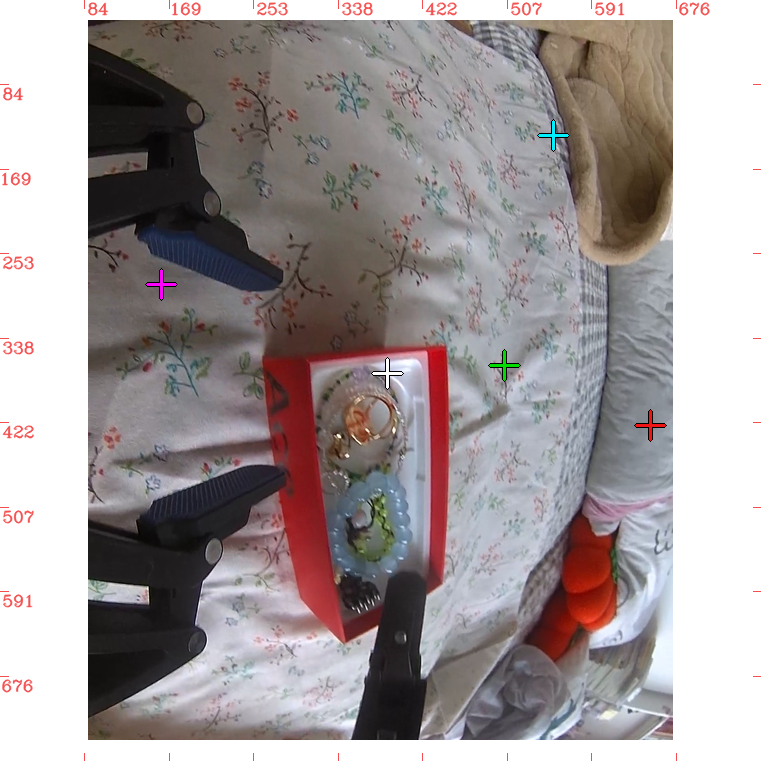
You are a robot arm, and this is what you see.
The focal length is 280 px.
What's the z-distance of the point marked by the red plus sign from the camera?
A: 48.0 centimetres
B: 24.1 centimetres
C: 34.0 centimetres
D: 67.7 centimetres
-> A
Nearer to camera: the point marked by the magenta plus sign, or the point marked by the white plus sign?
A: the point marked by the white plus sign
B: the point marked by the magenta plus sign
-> B
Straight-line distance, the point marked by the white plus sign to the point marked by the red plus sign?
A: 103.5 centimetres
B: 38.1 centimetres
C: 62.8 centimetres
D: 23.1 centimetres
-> C
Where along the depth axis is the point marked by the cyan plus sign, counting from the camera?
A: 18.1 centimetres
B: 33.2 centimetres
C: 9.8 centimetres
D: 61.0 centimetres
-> B
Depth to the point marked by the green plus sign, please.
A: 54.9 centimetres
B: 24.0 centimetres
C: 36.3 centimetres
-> C
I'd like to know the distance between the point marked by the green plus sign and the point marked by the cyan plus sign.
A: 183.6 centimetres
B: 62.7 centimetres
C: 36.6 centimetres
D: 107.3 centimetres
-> C
